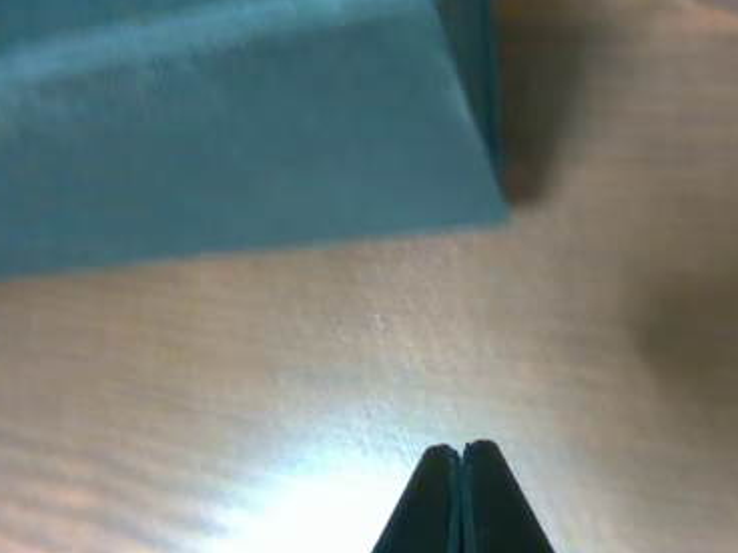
**How far is point (630, 105) located from point (183, 203), in m?**
0.120 m

**What's the depth to point (718, 151), in m?**
0.160 m

**Depth of point (149, 231) from the viewer, in m?**
0.185 m

